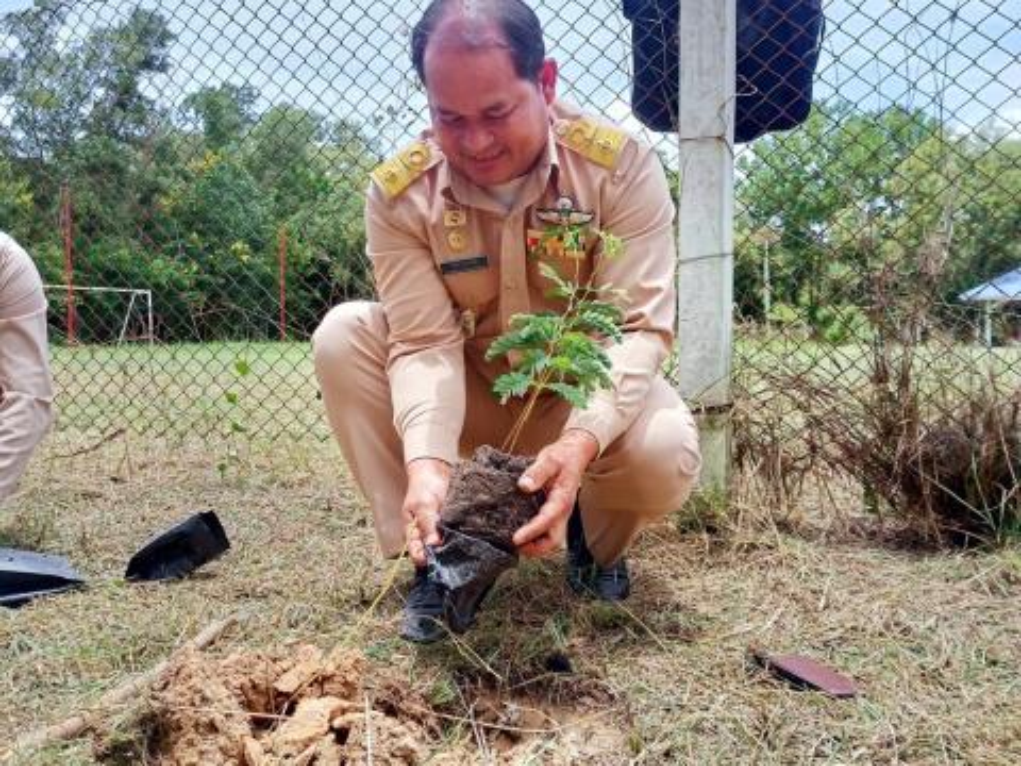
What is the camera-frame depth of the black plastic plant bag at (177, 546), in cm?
250.4
